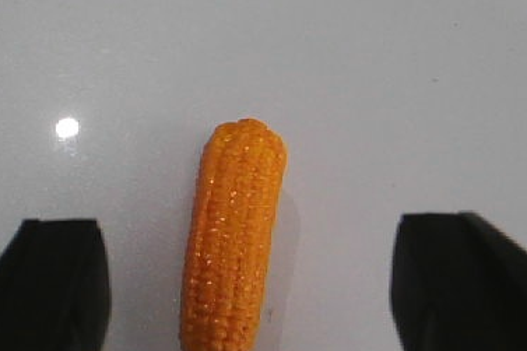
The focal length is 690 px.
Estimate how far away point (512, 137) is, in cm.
42.6
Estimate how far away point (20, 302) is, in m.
0.091
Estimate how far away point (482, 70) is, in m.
0.454
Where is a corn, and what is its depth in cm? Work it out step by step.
Location: (234, 252)
Opposite edges: (186, 249), (269, 263)
Apparent span = √((269 − 186)² + (263 − 249)²) = 84 px
True span ≈ 4.2 cm
Depth = focal length × true span ÷ apparent span = 690 × 4.2 ÷ 84 = 34.5 cm
